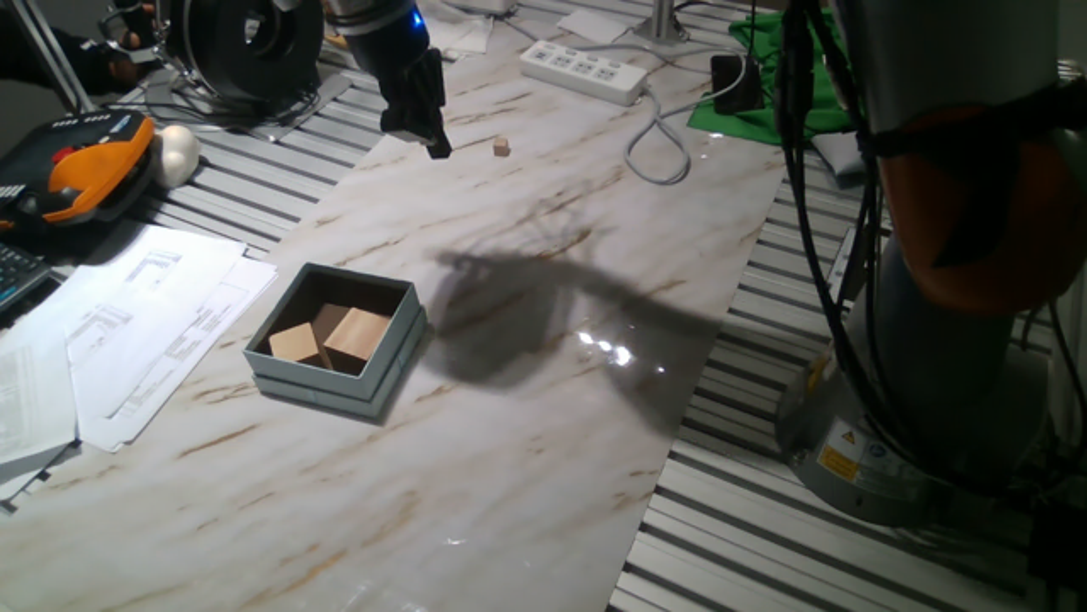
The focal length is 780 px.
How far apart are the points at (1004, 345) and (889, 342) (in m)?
0.092
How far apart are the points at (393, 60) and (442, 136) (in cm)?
11.7
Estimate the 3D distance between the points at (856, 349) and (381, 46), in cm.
50.7
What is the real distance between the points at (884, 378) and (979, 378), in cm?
7.4
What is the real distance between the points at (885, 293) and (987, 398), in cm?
12.1
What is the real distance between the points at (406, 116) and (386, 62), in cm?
5.4
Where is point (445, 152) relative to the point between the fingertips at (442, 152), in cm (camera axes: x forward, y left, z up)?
-1.5, -0.6, -0.3
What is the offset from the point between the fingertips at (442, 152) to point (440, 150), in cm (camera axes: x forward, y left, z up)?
-1.9, -0.1, -0.2
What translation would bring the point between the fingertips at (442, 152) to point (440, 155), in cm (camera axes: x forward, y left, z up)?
-2.0, -0.1, -0.7
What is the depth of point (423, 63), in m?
0.773
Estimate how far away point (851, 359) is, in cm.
69.8
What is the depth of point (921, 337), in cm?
66.4
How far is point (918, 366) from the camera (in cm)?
66.2
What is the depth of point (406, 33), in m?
0.716
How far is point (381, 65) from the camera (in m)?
0.728
